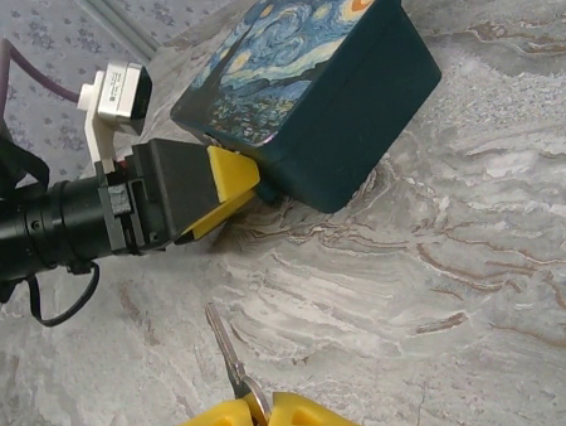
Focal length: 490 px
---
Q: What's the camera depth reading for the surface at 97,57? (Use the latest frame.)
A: 88.1 cm
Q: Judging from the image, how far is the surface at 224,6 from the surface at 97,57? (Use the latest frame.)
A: 26.7 cm
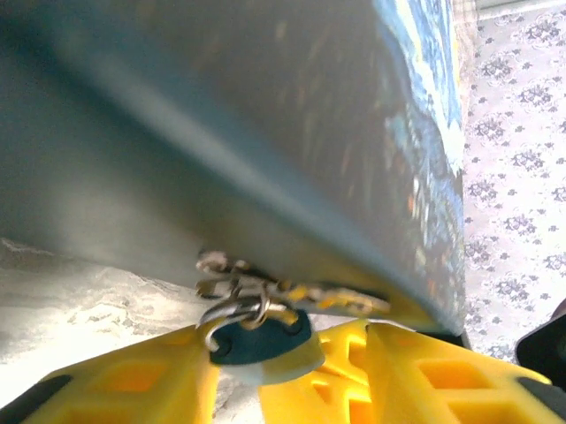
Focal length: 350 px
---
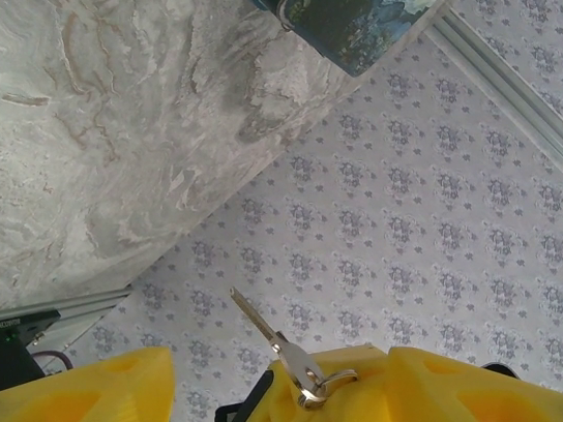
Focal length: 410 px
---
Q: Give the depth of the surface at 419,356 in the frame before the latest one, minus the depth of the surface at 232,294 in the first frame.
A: -27.3 cm
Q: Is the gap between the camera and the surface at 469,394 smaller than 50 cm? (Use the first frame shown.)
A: Yes
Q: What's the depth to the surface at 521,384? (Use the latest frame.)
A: 7.0 cm
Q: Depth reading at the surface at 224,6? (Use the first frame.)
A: 78.0 cm
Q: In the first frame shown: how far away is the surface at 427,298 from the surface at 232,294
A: 14.7 cm
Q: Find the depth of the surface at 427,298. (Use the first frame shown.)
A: 24.3 cm
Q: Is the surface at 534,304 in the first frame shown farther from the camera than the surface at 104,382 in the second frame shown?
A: Yes
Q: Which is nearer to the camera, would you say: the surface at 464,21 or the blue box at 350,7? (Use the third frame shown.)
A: The blue box at 350,7
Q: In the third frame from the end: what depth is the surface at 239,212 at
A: 40.0 cm
